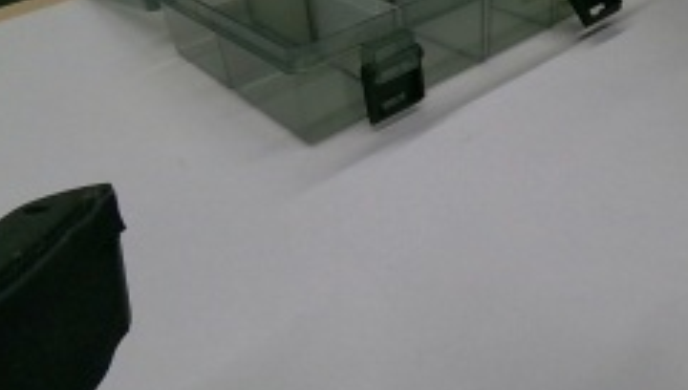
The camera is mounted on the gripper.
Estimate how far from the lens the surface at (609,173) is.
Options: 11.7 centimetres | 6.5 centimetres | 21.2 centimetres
21.2 centimetres
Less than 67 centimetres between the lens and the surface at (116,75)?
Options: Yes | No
Yes
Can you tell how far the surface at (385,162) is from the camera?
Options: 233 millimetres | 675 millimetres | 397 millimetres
233 millimetres
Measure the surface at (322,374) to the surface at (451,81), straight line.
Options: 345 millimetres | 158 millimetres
158 millimetres
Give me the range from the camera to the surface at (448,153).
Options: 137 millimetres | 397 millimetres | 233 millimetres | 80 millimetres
233 millimetres
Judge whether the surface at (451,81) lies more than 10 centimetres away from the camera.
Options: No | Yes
Yes
